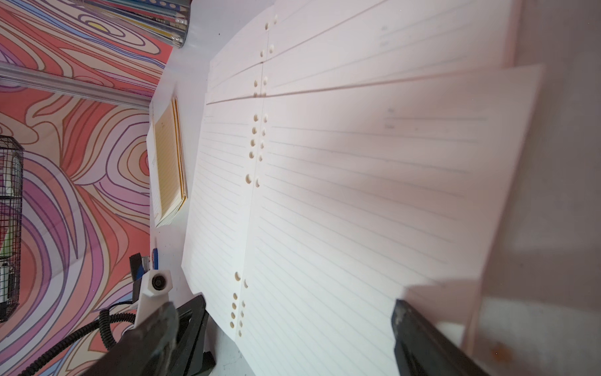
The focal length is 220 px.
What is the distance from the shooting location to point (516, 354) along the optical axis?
0.081 meters

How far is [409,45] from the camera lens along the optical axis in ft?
0.328

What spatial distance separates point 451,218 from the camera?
90 millimetres

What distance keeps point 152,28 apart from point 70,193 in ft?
1.767

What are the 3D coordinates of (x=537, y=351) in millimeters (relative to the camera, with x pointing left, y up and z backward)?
(-77, -50, -78)

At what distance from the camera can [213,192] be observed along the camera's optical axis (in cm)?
25.5

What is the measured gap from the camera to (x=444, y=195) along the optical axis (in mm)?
91

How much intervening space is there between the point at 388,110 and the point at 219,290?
0.232 metres

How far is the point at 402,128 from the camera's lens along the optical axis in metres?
0.100

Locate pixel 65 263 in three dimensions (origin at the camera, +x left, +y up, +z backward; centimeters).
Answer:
(64.6, -19.3, -57.5)

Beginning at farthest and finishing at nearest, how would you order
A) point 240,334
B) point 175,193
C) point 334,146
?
1. point 175,193
2. point 240,334
3. point 334,146

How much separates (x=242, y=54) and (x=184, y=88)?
0.240 metres

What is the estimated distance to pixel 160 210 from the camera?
1.416 feet

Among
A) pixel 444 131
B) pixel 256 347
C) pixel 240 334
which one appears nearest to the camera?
pixel 444 131

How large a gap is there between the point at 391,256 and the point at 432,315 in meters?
0.025

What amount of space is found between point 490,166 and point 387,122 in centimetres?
4.1

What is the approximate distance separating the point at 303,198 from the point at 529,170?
9.9 cm

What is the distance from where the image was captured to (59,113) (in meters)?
0.603

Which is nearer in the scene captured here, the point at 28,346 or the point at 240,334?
the point at 240,334

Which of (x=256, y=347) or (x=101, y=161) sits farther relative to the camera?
(x=101, y=161)

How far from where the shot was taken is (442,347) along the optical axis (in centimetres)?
7.0

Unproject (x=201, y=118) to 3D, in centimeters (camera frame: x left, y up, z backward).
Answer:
(14.7, 9.6, -32.0)

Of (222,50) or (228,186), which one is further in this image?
(222,50)
